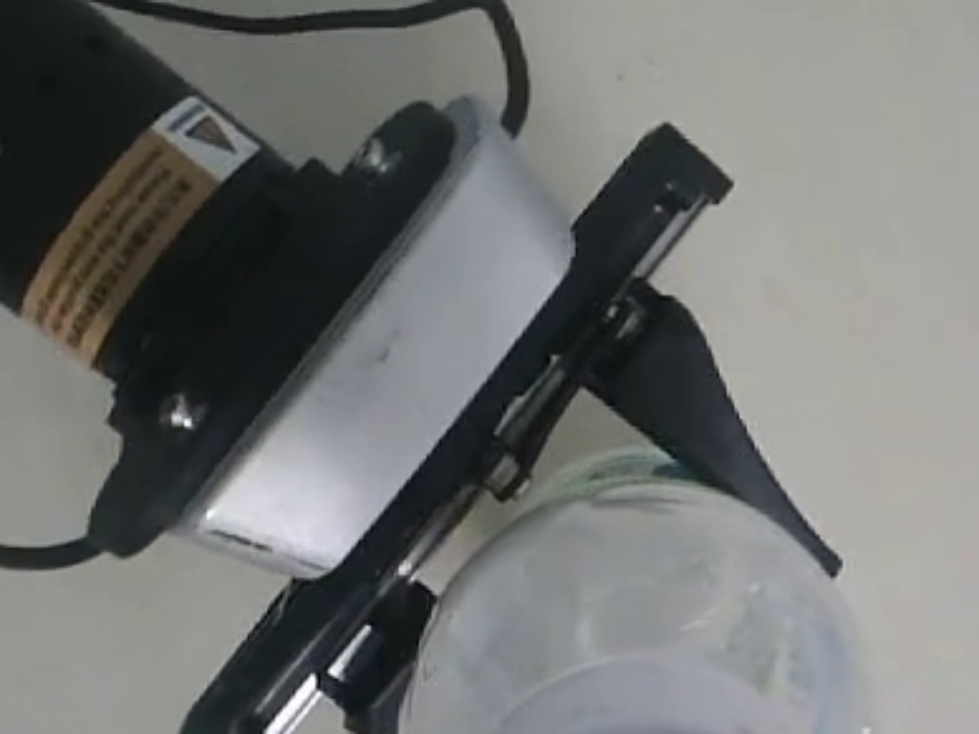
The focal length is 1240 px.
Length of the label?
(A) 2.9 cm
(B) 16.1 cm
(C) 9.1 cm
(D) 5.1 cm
D
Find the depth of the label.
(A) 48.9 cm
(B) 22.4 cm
B
